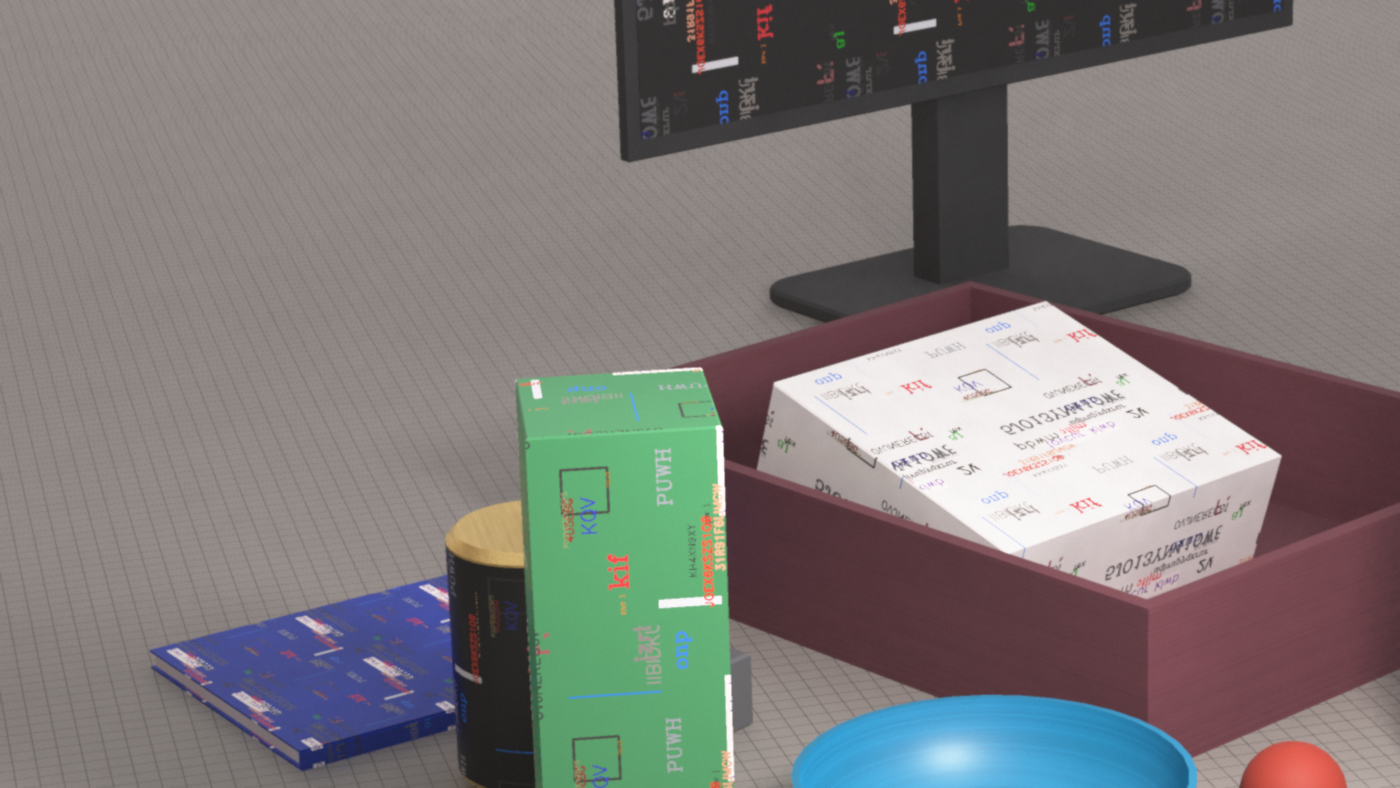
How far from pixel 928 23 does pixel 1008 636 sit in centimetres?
65.7

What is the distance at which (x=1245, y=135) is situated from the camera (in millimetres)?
2566

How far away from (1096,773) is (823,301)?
2.444 feet

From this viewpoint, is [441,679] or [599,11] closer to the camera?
[441,679]

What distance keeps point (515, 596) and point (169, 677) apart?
246mm

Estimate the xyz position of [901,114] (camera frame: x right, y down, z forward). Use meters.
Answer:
(0.149, -0.206, 2.663)

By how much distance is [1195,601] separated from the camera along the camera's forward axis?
150.3cm

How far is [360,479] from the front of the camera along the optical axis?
190.8 centimetres

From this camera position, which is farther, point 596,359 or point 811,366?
point 596,359

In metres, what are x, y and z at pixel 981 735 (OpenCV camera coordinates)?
(0.115, 0.139, 1.473)

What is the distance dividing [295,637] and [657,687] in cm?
36.0

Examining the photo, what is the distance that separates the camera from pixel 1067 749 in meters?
1.464

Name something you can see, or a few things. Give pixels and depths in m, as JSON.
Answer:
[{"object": "monitor", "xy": [956, 119], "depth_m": 2.167}]

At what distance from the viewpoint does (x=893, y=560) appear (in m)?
1.597

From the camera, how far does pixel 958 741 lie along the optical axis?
1473 millimetres

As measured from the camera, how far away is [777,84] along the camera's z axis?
2.067 meters

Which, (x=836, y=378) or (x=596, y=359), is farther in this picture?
(x=596, y=359)

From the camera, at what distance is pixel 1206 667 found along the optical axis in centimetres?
151.7
